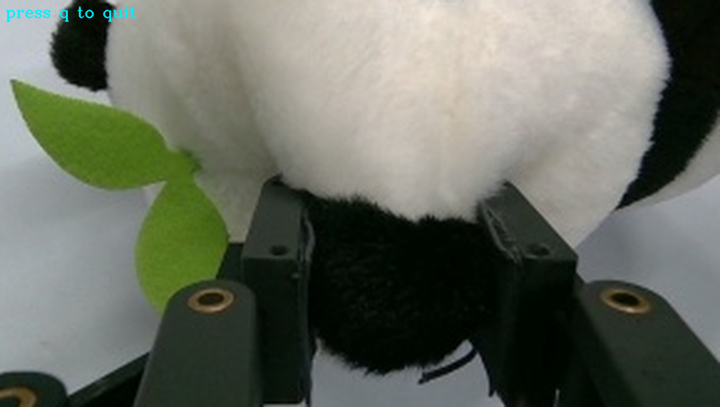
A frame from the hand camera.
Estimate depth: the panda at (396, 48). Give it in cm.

I'd estimate 10.3 centimetres.

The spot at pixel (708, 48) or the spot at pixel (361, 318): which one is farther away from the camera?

I'd go with the spot at pixel (708, 48).

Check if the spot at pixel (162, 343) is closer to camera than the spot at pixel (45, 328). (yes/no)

Yes

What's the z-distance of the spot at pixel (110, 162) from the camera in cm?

It's about 10.1 centimetres away.

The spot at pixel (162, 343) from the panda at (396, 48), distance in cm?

roughly 6.9 centimetres

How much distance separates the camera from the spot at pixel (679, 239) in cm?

25.1 centimetres.

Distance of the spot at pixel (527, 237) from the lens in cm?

8.0 centimetres from the camera.

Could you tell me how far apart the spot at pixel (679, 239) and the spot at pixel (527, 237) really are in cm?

The distance is about 21.0 centimetres.

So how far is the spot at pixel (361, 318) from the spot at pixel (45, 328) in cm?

Just about 9.9 centimetres.

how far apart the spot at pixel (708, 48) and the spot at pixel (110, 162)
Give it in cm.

Straight line: 13.7 centimetres.

